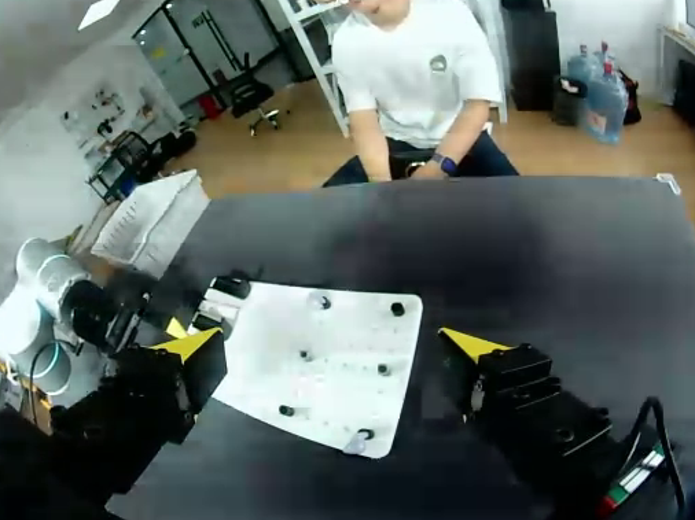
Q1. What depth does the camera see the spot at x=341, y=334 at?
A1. 28.4 centimeters

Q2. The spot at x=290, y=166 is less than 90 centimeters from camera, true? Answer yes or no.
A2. no

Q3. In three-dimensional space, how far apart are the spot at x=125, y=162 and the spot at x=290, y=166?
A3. 247.9 centimeters

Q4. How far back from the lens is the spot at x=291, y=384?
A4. 26.7 centimeters

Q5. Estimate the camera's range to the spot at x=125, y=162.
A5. 271.9 centimeters

